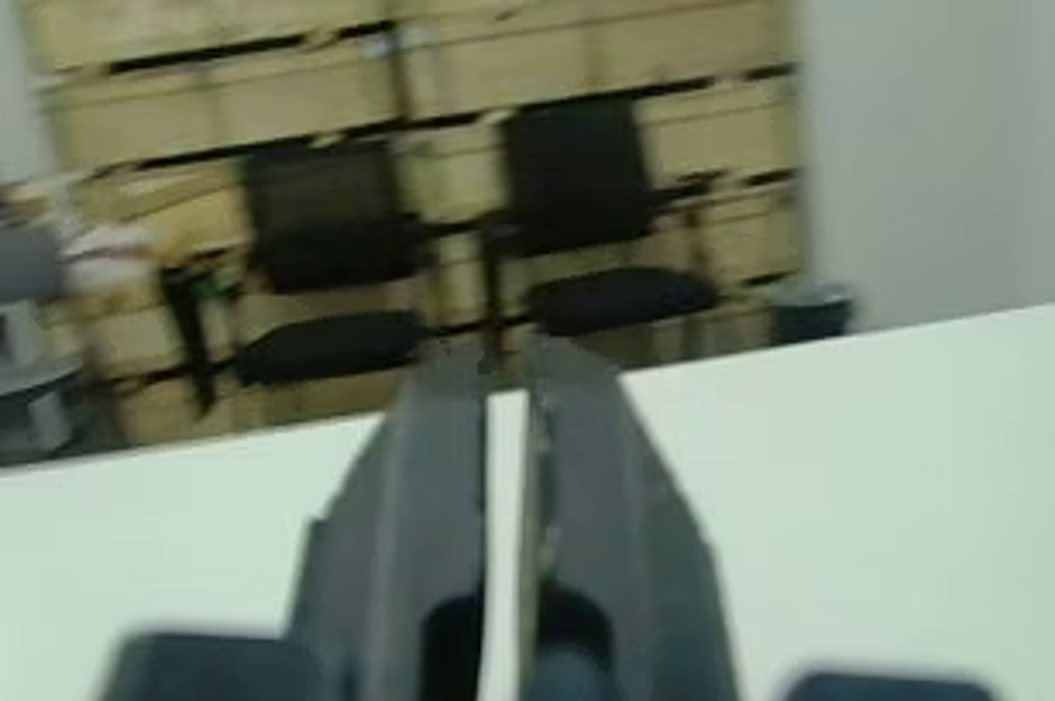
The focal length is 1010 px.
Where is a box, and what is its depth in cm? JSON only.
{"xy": [699, 29], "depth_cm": 270.2}
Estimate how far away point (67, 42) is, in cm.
293.1
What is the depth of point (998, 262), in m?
2.64
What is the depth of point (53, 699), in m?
0.40
